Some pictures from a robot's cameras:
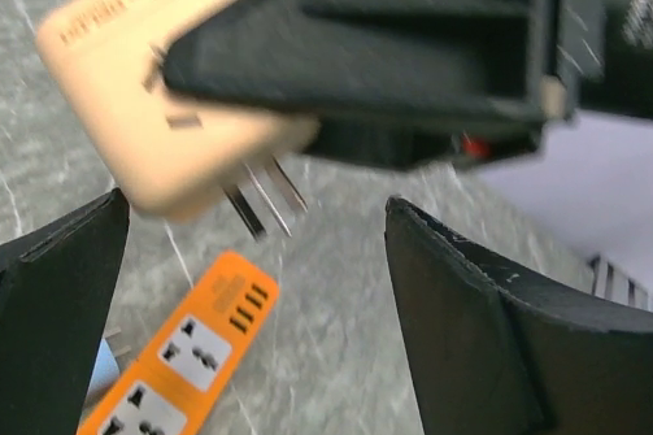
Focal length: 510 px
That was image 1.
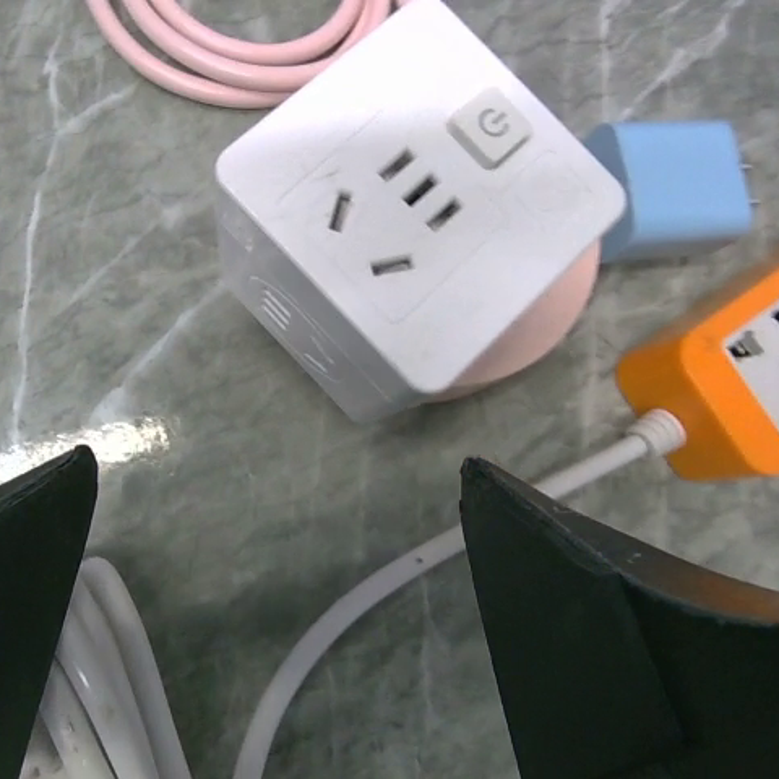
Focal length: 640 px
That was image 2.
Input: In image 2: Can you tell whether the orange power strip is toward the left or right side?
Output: right
